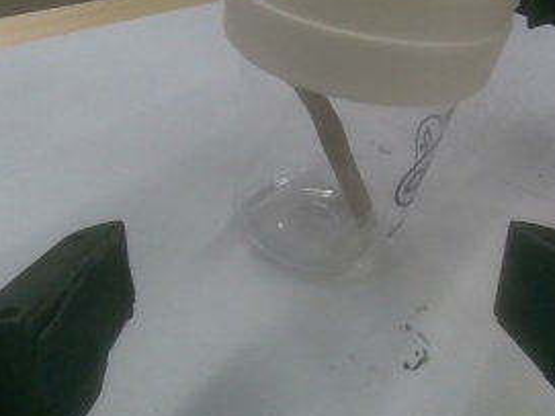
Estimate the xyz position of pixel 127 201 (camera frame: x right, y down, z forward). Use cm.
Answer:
(-6.7, -0.3, 19.8)

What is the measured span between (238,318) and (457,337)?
8.3 cm

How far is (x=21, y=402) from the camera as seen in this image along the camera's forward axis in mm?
61

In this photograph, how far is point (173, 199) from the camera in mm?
203

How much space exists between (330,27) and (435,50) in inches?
1.01

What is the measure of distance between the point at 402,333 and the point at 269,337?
50 millimetres

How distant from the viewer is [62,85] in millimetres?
262

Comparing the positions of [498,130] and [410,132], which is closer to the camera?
[410,132]

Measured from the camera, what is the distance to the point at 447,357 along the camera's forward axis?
0.16 m

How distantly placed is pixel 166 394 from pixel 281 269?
66 millimetres

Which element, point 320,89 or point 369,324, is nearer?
point 320,89

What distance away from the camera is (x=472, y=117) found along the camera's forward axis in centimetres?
29.6

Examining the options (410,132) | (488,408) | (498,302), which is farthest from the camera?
(488,408)

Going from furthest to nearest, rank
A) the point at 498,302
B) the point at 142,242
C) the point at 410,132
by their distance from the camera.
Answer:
the point at 142,242
the point at 410,132
the point at 498,302

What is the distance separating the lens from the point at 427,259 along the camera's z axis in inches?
7.74

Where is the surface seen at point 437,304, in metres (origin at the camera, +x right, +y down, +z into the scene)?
(0.064, 0.039, 0.179)

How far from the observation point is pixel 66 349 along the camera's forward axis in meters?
0.07

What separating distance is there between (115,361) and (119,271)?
0.241ft

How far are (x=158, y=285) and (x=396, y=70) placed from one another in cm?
11.4

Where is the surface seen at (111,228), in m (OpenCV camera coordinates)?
(-0.033, 0.004, 0.087)

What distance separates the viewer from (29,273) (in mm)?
71

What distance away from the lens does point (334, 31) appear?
0.341 ft

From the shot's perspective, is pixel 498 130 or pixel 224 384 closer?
pixel 224 384
